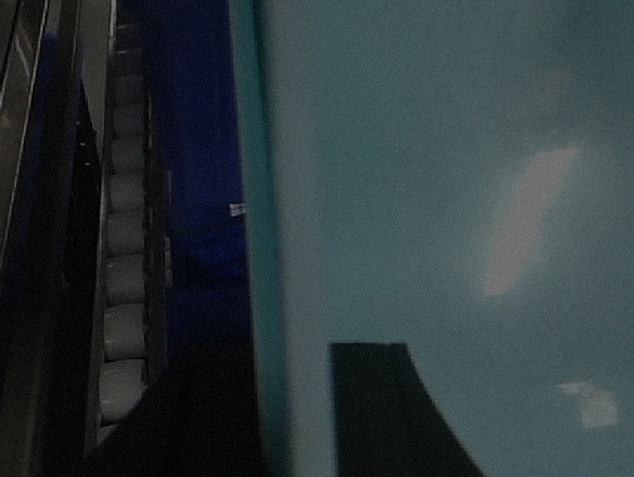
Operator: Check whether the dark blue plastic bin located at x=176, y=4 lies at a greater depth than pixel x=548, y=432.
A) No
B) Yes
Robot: B
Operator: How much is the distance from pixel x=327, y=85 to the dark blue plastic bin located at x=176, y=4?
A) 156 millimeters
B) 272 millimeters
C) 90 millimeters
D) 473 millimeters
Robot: B
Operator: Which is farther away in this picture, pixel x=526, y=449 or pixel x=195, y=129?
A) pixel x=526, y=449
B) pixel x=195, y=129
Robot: B
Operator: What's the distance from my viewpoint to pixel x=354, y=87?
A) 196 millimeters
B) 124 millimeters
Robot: A
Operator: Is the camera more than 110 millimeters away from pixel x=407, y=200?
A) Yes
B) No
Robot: A
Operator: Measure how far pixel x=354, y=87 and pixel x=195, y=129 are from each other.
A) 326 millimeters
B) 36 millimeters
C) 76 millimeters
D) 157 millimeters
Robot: A
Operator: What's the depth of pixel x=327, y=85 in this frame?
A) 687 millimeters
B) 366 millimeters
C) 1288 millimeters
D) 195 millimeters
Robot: D
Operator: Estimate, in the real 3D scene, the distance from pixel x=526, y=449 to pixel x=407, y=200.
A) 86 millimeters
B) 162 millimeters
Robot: A
